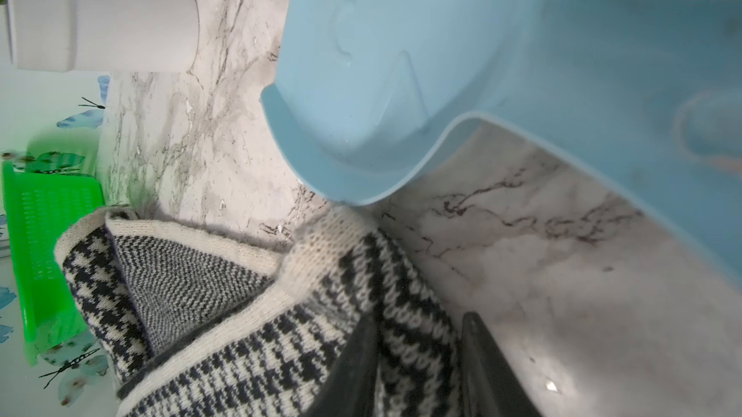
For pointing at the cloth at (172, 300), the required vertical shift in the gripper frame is down.
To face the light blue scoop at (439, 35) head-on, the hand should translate 0.9 centimetres to the right and 8.2 centimetres up.
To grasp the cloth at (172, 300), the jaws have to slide left.
